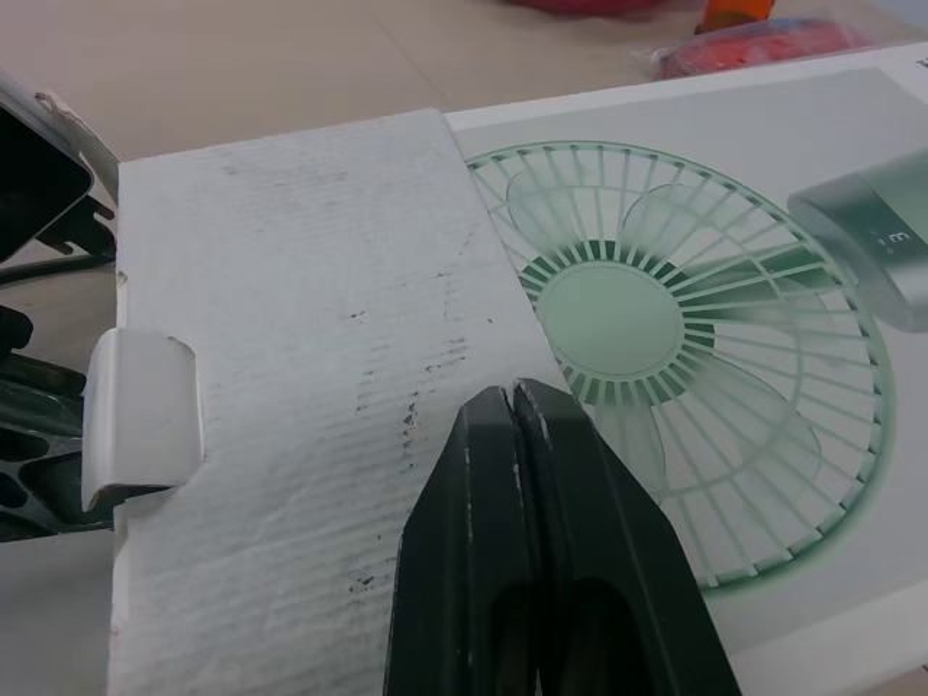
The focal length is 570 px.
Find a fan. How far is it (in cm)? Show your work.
Location: (719, 351)
Edges: (581, 142), (838, 529)
Apparent span = sqrt((838 - 581)**2 + (529 - 142)**2) = 465 px
Physical span ~ 10.2 cm
Depth = focal length * physical span / apparent span = 570 * 10.2 / 465 = 12.5 cm
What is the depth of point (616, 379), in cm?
10.9
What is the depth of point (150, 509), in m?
0.087
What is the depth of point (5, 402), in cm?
12.2
